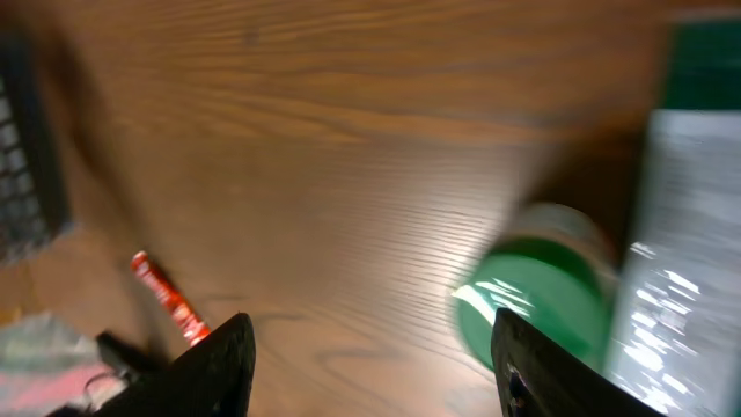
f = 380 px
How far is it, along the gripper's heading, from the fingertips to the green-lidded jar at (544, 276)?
About 5.8 cm.
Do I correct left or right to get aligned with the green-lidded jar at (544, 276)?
Easy: right.
